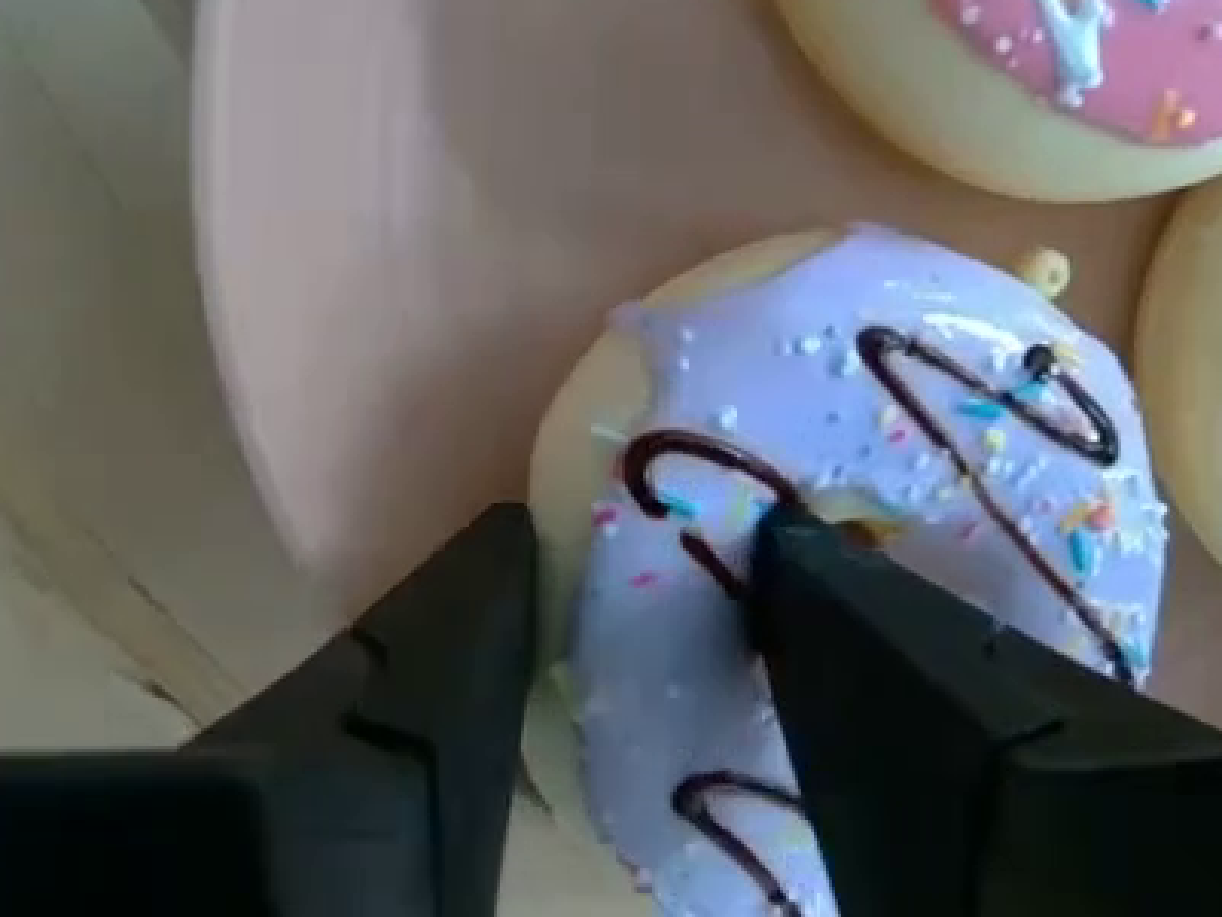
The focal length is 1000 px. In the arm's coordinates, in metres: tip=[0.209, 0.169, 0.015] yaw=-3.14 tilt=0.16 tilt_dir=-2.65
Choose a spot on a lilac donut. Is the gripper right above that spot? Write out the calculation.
Lilac donut: pixel (906, 479)
Going straight down, the gripper lands at: (661, 544)
Error right in the image ≈ 0.021 m
Error up in the image ≈ 0.011 m
Image right, in the arm's axes = (cos(yaw), sin(yaw)) = (cos(-3.14), sin(-3.14)) = (-1.000, -0.002)
Image up, in the arm's axes = (-sin(yaw), cos(yaw)) = (0.002, -1.000)
Move = error right * image right + error up * image up = 0.021 * (-1.000, -0.002) + 0.011 * (0.002, -1.000) = (-0.021, -0.011) m
New position = tip + move = (0.209, 0.169) + (-0.021, -0.011) = (0.188, 0.158) m
Length of the move = sqrt((-0.021)^2 + (-0.011)^2) = 0.024 m
Lined up (within 0.02 m)? 0.024 >= 0.02, so no
